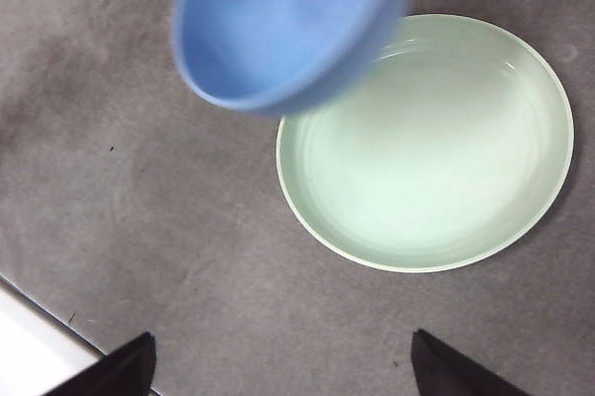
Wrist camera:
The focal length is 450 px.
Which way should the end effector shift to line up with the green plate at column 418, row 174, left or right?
Right.

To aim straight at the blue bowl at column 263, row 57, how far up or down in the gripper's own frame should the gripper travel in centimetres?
7.6 cm up.

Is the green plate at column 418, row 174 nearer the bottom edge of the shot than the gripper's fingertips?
No.

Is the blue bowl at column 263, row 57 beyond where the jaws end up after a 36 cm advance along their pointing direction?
No.

